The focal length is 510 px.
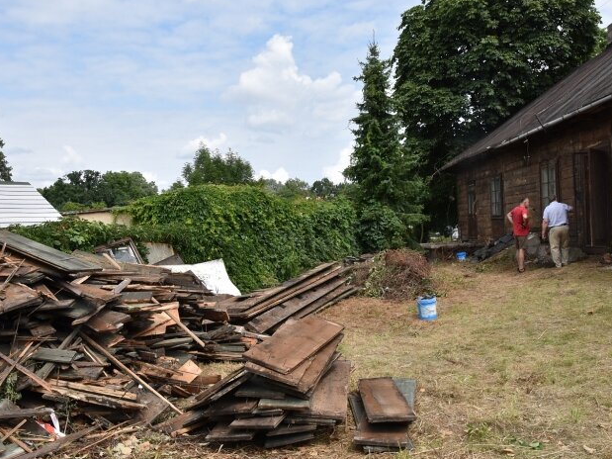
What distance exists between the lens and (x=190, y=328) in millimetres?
7006

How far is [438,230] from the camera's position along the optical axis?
89.1 feet

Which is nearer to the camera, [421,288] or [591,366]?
[591,366]

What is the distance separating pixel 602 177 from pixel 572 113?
1.64 m

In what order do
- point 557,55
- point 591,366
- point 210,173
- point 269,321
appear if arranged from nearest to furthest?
point 591,366 < point 269,321 < point 557,55 < point 210,173

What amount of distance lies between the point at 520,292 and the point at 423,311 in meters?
2.43

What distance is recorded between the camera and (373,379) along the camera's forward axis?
16.1 feet

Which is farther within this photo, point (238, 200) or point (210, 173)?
point (210, 173)

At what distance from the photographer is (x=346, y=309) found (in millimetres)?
10279

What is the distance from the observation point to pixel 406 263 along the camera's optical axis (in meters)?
11.4

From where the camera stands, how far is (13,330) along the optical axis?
4874mm

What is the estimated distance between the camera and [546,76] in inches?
835

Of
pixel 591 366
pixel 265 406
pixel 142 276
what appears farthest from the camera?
pixel 142 276

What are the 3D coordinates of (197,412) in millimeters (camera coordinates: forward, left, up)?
(4437, 955, -1605)

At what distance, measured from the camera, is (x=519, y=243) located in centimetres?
1276

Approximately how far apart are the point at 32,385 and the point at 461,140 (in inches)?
811

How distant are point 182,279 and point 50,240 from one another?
228 cm

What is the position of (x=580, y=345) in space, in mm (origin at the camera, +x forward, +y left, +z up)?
(6158, -3402, -1439)

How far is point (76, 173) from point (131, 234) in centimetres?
7211

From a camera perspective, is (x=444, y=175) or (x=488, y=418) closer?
(x=488, y=418)

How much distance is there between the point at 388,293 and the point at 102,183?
71.0 meters

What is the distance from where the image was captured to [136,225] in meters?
11.2

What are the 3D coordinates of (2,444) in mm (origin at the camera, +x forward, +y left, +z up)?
(3701, 2208, -1566)
